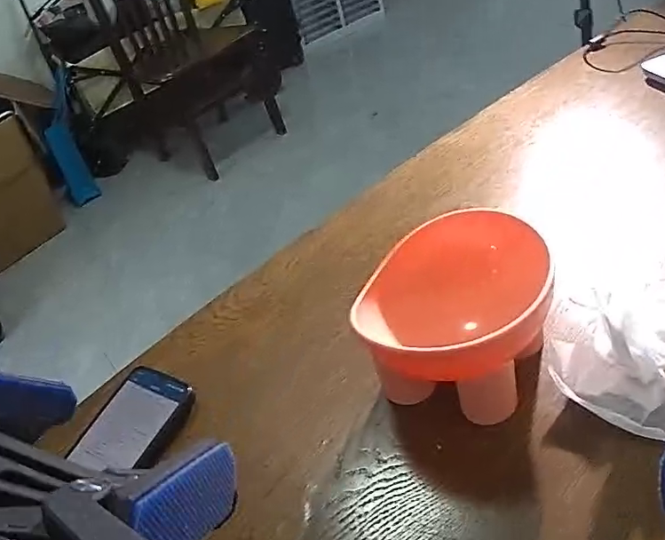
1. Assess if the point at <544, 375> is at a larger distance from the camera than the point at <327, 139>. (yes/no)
no
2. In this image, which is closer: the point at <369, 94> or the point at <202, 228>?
the point at <202, 228>
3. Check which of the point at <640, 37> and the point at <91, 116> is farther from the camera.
the point at <91, 116>
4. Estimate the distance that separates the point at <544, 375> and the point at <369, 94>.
2.29 m
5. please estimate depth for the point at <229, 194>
2.26 m
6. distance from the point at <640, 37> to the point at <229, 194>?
1.64 m
